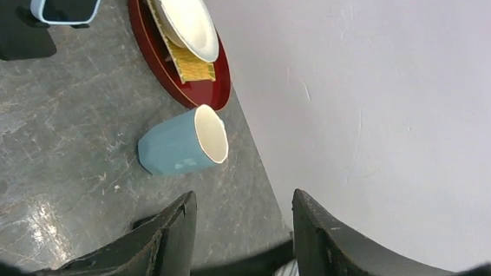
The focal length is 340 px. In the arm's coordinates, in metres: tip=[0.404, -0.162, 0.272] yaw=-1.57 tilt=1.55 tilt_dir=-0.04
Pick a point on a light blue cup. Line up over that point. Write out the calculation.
Light blue cup: at (186, 143)
Where the gripper would land: left of the picture
Offset right in the picture ≈ 0.136 m
Offset up in the picture ≈ 0.196 m
Picture right, in the arm's axes = (cos(yaw), sin(yaw)) = (cos(-1.57), sin(-1.57)) = (0.001, -1.000)
Picture up, in the arm's axes = (-sin(yaw), cos(yaw)) = (1.000, 0.001)
Move = offset right × picture right + offset up × picture up = 0.136 × (0.001, -1.000) + 0.196 × (1.000, 0.001) = (0.196, -0.136) m
New position = tip + move = (0.404, -0.162) + (0.196, -0.136) = (0.600, -0.298) m
Distance to move = √(0.196² + (-0.136)²) = 0.239 m
Lined up before the move (within 0.02 m)? 0.239 ≥ 0.02, so no
